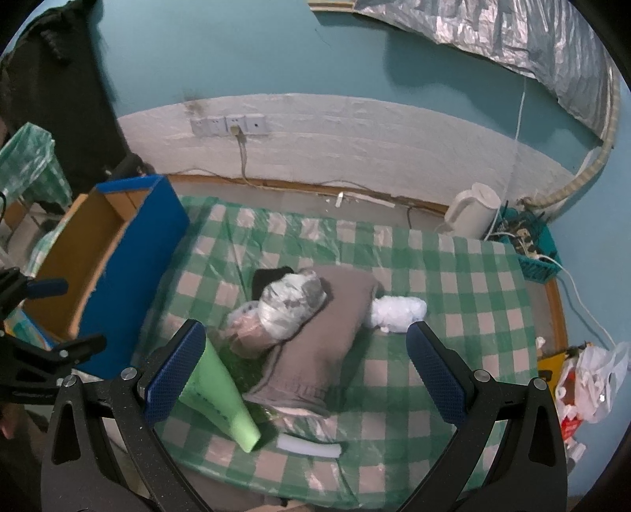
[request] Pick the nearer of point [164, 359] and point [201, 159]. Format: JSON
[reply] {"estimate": "point [164, 359]"}
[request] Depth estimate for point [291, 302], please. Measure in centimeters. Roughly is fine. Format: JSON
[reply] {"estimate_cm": 24}
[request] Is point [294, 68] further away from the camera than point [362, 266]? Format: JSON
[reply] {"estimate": true}
